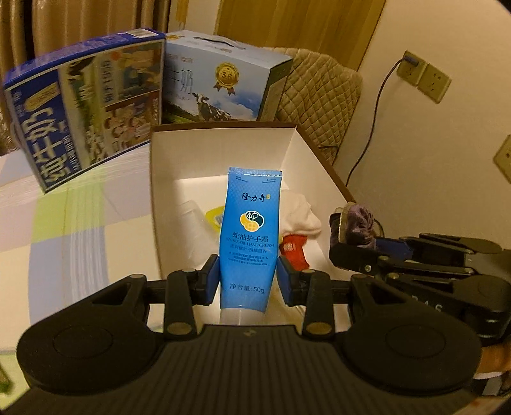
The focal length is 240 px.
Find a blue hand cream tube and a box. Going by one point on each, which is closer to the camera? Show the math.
Blue hand cream tube: at (249, 234), depth: about 16.7 cm
Box: at (215, 78), depth: about 37.9 cm
Depths: 16.7 < 37.9
Closer: blue hand cream tube
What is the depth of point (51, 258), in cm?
26.2
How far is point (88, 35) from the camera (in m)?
0.779
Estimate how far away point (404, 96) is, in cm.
55.4
